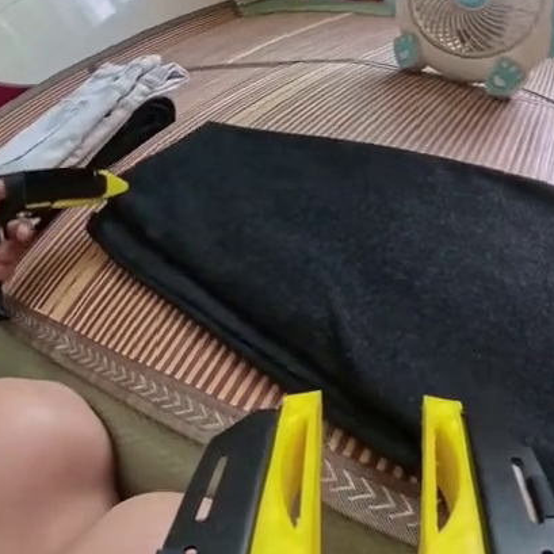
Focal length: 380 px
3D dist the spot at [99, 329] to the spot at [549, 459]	40 centimetres.
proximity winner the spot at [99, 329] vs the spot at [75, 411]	The spot at [75, 411].
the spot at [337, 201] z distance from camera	37 centimetres.
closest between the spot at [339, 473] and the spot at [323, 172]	The spot at [339, 473].
